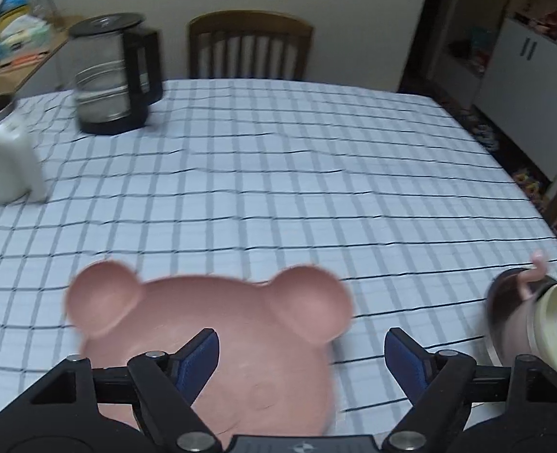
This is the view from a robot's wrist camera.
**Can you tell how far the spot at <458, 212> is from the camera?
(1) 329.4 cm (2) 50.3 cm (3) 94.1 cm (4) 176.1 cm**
(2)

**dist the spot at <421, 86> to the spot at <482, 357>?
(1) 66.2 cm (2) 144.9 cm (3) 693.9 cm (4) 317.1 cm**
(4)

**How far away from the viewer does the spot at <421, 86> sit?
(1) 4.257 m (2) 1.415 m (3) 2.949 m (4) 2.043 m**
(3)

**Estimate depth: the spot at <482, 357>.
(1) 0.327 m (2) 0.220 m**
(1)

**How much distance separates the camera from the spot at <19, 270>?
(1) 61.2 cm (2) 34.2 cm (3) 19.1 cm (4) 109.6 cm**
(2)

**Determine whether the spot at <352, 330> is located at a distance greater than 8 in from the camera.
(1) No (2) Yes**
(2)

